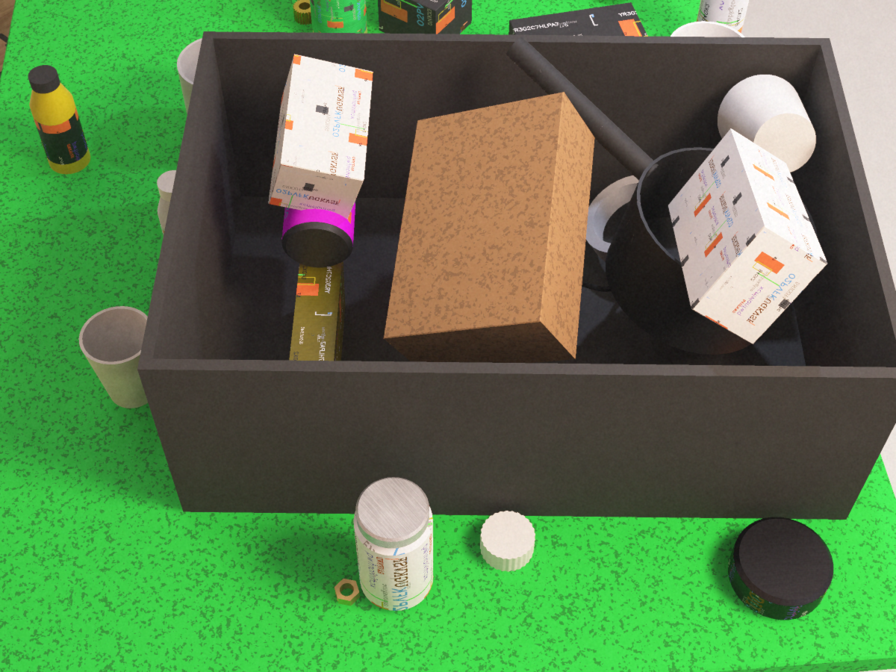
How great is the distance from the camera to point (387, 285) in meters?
1.314

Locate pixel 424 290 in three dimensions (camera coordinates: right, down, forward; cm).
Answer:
(-2.0, -3.8, 108.1)

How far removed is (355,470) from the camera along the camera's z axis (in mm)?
1094

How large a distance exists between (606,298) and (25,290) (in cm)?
59.7

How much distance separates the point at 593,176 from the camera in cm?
135.9

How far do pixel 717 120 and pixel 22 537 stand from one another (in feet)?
2.499

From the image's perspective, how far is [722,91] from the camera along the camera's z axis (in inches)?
49.71

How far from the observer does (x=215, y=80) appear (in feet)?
4.043

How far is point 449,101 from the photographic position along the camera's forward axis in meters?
1.277

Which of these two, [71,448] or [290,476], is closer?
[290,476]

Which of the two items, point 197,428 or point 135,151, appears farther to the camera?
point 135,151

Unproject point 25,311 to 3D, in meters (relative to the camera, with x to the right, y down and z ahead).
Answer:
(-0.429, -0.025, 1.294)

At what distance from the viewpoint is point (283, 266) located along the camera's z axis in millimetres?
1329

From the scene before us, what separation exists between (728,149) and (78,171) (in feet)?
2.390

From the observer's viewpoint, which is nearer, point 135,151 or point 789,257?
point 789,257

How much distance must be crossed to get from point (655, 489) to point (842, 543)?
18.0 centimetres

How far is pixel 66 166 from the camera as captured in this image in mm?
1404
